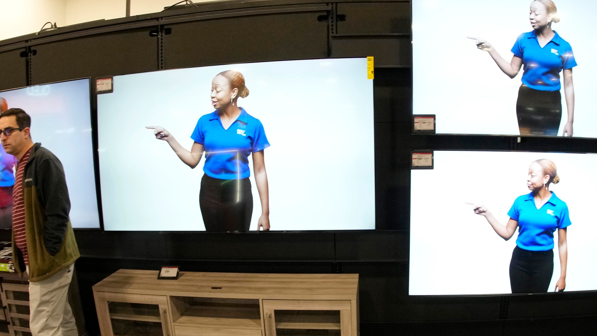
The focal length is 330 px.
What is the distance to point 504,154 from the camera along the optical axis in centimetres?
207

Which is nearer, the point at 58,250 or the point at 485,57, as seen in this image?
the point at 58,250

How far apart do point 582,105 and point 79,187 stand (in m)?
3.39

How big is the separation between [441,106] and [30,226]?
2426 millimetres

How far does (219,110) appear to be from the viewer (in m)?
2.15

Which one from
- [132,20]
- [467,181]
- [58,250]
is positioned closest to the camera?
[58,250]

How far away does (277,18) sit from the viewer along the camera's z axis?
2327 mm

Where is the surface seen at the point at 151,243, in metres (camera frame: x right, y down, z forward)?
(-1.11, 0.57, 2.41)

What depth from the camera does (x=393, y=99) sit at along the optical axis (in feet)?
7.41

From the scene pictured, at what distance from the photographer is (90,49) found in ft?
8.31

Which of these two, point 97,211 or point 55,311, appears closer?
point 55,311

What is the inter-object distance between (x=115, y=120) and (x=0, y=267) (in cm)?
130

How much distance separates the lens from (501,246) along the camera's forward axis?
2108 millimetres

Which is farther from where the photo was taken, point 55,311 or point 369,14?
point 369,14

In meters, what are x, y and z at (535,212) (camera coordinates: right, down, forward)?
(1.46, 0.28, 2.10)

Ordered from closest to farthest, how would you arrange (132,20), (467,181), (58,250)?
(58,250) < (467,181) < (132,20)

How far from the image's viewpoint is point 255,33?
91.9 inches

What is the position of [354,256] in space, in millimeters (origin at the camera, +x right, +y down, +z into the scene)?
(377, 612, 2265)

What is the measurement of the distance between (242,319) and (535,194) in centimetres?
198

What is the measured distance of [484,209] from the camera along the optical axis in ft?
6.85

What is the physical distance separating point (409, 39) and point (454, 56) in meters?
0.32

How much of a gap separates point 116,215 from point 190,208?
1.89 feet

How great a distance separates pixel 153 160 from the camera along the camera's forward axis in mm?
2224
